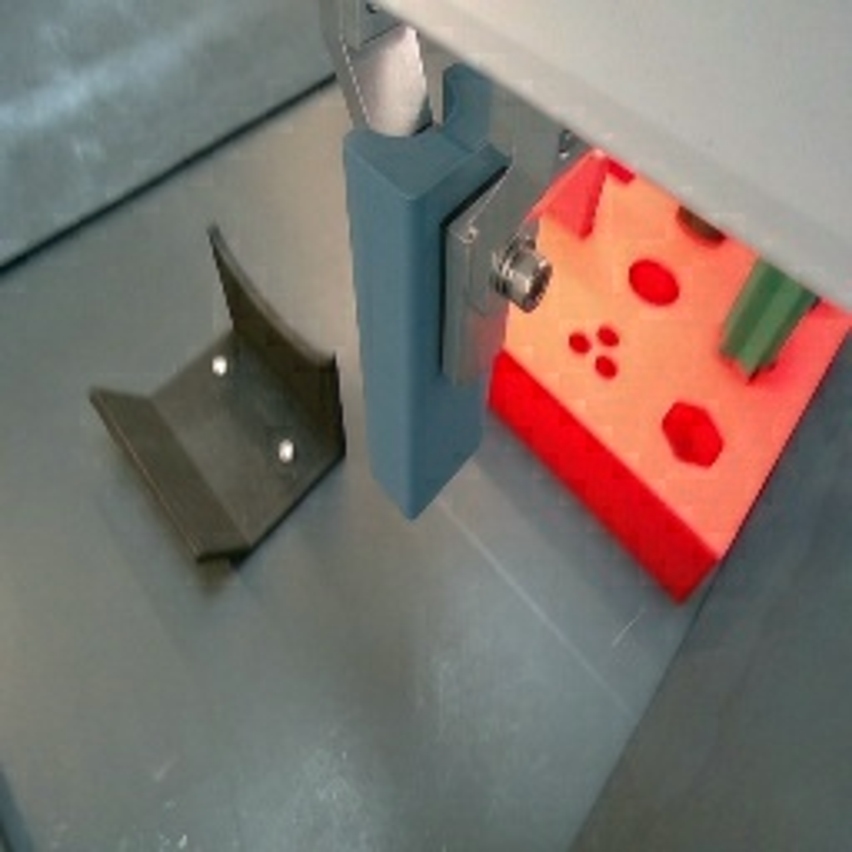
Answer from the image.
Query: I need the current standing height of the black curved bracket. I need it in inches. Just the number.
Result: 2.4
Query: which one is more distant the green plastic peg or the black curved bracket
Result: black curved bracket
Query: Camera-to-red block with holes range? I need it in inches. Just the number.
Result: 12.5
